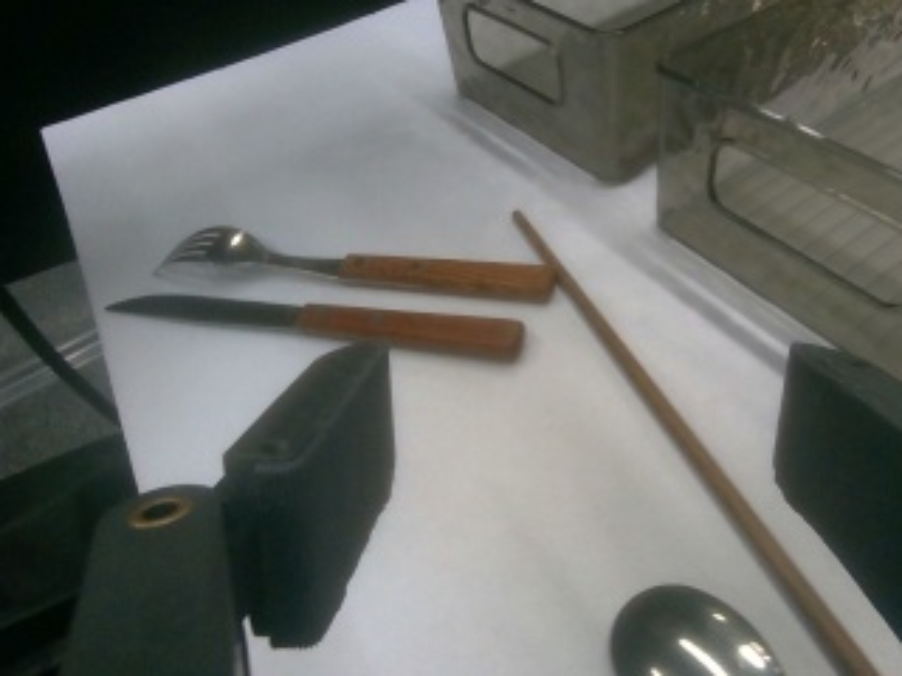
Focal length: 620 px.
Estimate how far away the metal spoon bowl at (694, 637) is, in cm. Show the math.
True size ~ 4.0 cm
Edges: (613, 630), (756, 630)
Size in the image = 756 - 613 = 143 px
Distance from the camera = focal length * true size / size in the image = 620 * 4.0 / 143 = 17.3 cm
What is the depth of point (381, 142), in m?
0.36
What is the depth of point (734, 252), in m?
0.24
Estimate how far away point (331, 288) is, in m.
0.28
